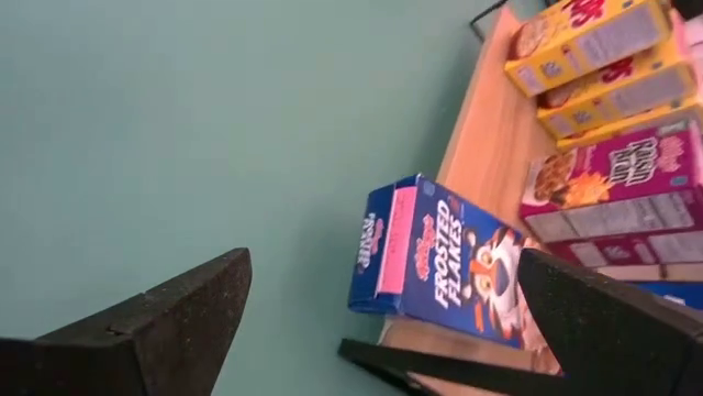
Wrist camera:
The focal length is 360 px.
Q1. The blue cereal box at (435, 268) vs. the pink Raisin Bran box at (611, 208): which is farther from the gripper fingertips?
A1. the pink Raisin Bran box

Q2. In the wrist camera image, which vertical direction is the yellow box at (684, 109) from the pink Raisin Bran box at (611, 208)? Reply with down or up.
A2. up

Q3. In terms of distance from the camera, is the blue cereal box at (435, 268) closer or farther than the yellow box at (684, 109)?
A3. closer

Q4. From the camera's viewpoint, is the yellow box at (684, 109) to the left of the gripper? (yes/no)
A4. no

